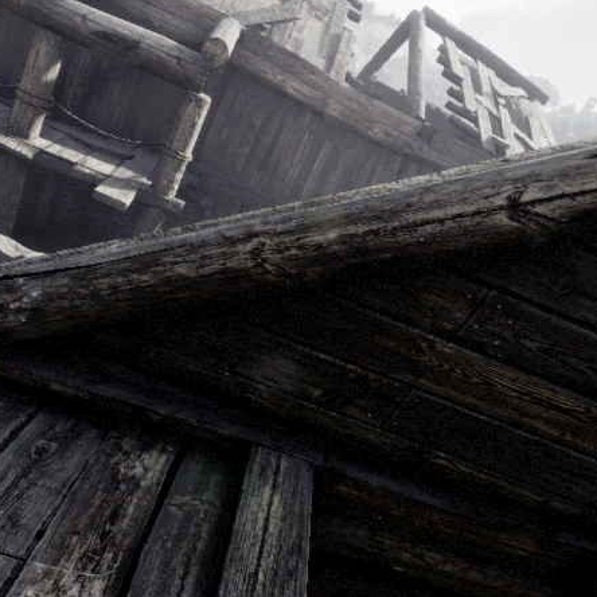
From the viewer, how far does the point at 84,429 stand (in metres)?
2.41

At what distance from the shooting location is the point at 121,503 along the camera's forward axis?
2.10 metres

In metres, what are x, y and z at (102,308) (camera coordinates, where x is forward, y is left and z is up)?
(2.11, 0.95, -0.05)

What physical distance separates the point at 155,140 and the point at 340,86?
13.7 feet

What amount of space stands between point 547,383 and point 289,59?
860cm

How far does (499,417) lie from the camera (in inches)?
99.0

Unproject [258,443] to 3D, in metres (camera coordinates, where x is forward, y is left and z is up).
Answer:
(2.50, 0.23, -0.83)

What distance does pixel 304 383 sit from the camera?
252cm

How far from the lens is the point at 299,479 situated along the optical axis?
2.39 m

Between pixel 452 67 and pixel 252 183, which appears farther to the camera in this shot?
pixel 452 67

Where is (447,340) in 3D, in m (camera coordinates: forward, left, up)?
(2.33, -0.81, -0.23)

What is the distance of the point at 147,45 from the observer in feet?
21.4

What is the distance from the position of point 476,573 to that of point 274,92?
8.94 m

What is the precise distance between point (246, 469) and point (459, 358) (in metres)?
1.30

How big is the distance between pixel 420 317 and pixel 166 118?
8.50 metres

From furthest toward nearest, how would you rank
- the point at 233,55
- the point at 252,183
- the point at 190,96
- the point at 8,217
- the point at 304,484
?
the point at 252,183 > the point at 233,55 > the point at 8,217 > the point at 190,96 > the point at 304,484

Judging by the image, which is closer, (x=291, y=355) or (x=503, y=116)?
(x=291, y=355)

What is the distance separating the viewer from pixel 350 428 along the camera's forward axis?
2.63m

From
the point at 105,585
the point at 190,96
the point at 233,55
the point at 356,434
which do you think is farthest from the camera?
the point at 233,55

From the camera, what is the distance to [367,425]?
2610mm

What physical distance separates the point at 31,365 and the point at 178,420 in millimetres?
852

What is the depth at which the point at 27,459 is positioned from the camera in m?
2.15

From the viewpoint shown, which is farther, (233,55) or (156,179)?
(233,55)
